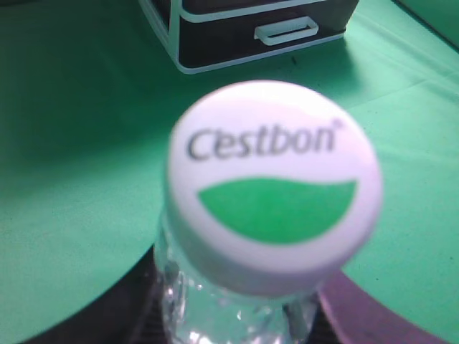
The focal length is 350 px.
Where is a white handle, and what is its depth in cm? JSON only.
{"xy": [302, 28], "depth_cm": 57.4}
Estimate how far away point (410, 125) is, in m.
0.568
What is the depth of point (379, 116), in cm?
56.8
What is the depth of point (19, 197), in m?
0.397
